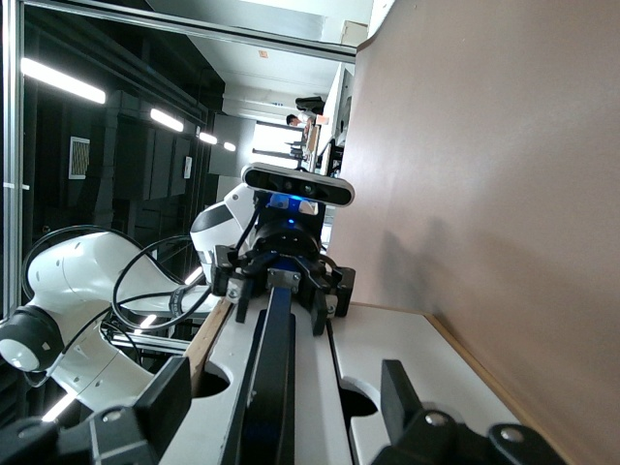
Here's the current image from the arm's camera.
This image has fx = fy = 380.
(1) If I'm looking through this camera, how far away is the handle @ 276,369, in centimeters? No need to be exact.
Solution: 16 centimeters
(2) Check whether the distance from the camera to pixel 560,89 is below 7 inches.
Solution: no
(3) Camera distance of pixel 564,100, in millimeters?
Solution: 234 millimeters
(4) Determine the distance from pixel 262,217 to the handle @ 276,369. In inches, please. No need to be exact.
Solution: 9 inches
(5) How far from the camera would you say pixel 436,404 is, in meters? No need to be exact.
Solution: 0.21 meters
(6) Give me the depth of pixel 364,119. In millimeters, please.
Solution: 1011 millimeters
